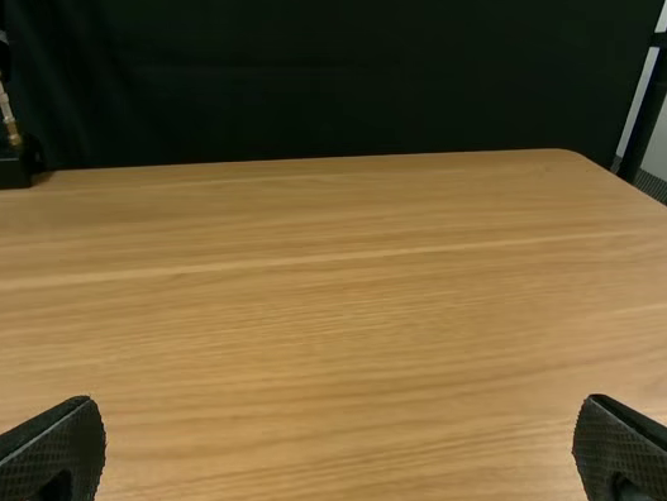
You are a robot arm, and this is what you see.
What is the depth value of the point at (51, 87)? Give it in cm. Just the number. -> 62.9
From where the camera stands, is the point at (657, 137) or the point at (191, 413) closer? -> point at (191, 413)
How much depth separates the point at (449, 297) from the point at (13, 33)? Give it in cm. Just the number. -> 20.9
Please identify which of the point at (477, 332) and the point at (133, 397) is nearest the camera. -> point at (133, 397)
